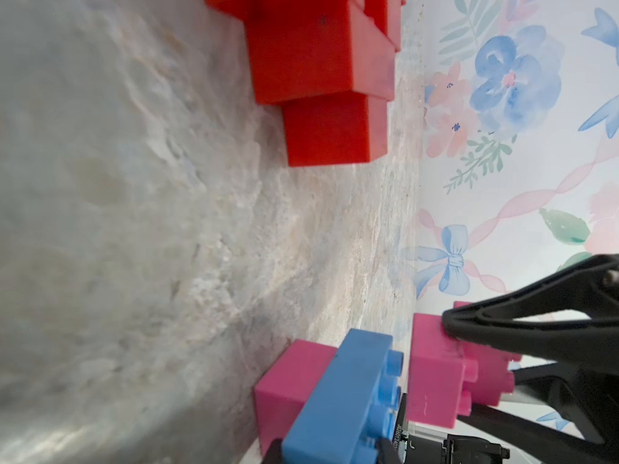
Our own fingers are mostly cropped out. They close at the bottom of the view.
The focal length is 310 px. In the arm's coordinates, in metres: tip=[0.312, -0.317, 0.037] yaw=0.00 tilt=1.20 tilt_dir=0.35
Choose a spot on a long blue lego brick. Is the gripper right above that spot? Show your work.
Long blue lego brick: pixel (339, 415)
Spot straight below the gripper: (273, 434)
Error right in the picture: about -0.004 m
Error up in the picture: about 0.014 m
Picture right, in the arm's axes = (cos(yaw), sin(yaw)) = (cos(0.00), sin(0.00)) = (1.000, 0.000)
Picture up, in the arm's axes = (-sin(yaw), cos(yaw)) = (0.000, 1.000)
Move = error right * picture right + error up * picture up = -0.004 * (1.000, 0.000) + 0.014 * (0.000, 1.000) = (-0.004, 0.014) m
Target = tip + move = (0.312, -0.317) + (-0.004, 0.014) = (0.308, -0.303) m
Length of the move = sqrt((-0.004)^2 + 0.014^2) = 0.015 m
Lined up (within 0.02 m)? 0.015 < 0.02, so yes
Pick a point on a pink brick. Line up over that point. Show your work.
Pink brick: pixel (289, 387)
Spot straight below the gripper: (273, 434)
Error right in the picture: about 0.002 m
Error up in the picture: about 0.015 m
Picture right, in the arm's axes = (cos(yaw), sin(yaw)) = (cos(0.00), sin(0.00)) = (1.000, 0.000)
Picture up, in the arm's axes = (-sin(yaw), cos(yaw)) = (0.000, 1.000)
Move = error right * picture right + error up * picture up = 0.002 * (1.000, 0.000) + 0.015 * (0.000, 1.000) = (0.002, 0.015) m
Target = tip + move = (0.312, -0.317) + (0.002, 0.015) = (0.314, -0.302) m
Length of the move = sqrt(0.002^2 + 0.015^2) = 0.015 m
Already lined up (within 0.02 m)? 0.015 < 0.02, so yes
